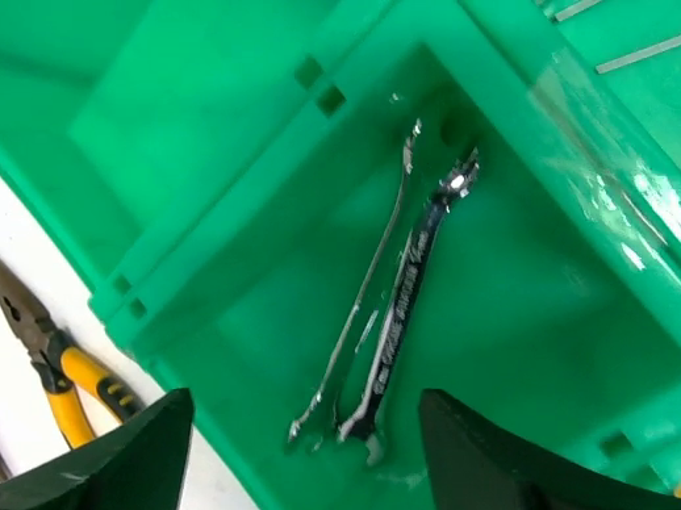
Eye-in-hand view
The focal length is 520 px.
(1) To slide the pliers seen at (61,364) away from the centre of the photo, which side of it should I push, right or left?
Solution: Right
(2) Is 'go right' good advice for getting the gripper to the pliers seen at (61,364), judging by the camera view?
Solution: No
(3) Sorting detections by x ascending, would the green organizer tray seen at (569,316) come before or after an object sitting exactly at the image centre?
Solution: After
